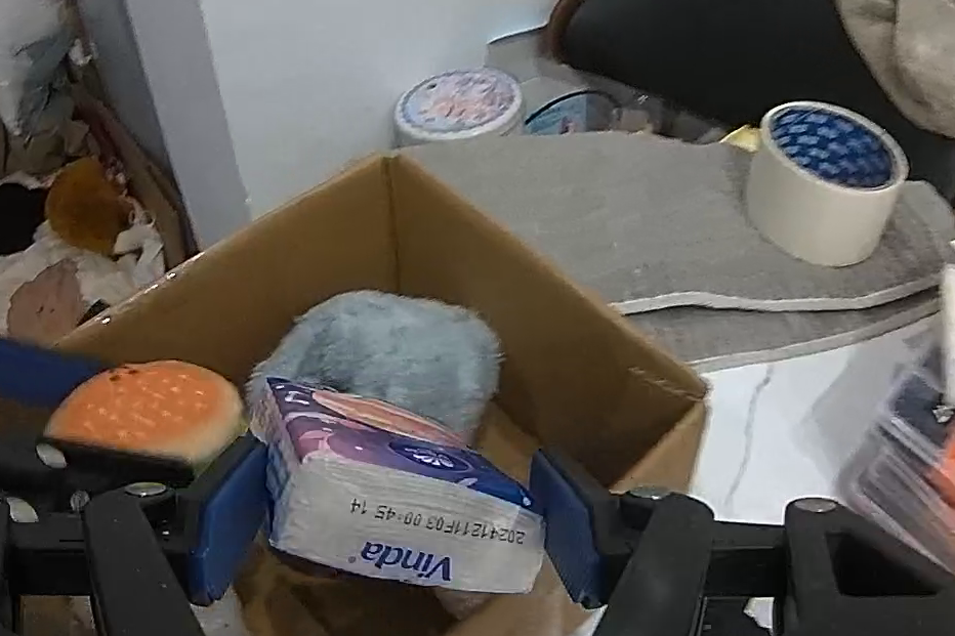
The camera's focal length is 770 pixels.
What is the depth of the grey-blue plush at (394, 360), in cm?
26.9
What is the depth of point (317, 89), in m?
0.730
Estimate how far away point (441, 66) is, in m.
0.812
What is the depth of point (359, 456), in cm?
12.3
